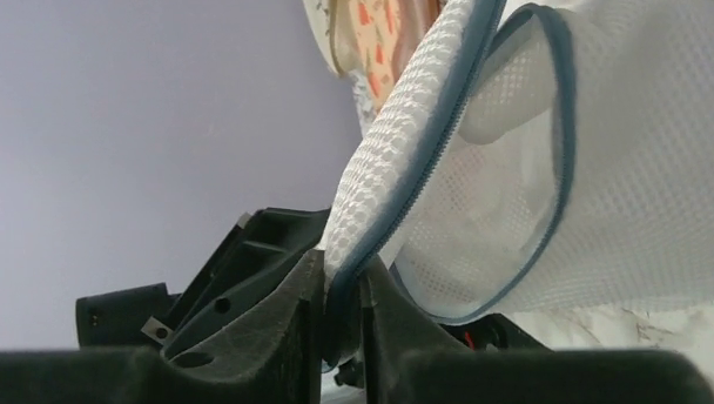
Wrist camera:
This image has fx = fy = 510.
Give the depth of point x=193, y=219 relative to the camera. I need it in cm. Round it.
Point x=193, y=219 sits about 77 cm away.
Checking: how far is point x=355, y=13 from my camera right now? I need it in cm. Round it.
I'd say 52 cm.
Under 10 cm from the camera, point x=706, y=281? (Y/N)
N
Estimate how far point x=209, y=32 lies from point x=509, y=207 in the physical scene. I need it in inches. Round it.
Around 25 in.
